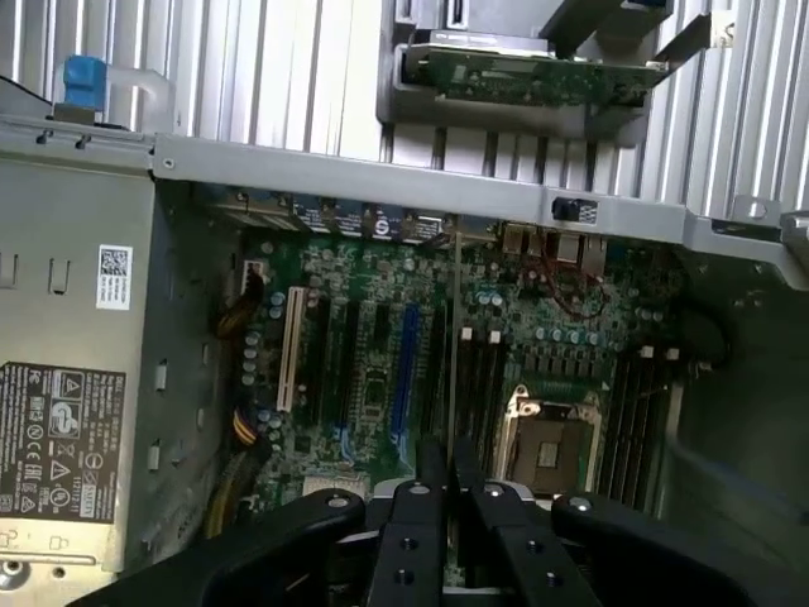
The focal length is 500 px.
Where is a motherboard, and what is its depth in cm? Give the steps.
Position in the image: (363, 325)
Opposite edges: (234, 372), (615, 366)
Apparent span = sqrt((615 - 234)**2 + (372 - 366)**2) = 381 px
Actual span ~ 28.5 cm
Distance from the camera = focal length * actual span / apparent span = 500 * 28.5 / 381 = 37.4 cm
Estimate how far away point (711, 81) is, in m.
0.393
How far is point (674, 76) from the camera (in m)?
0.389
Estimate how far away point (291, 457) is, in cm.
36.3
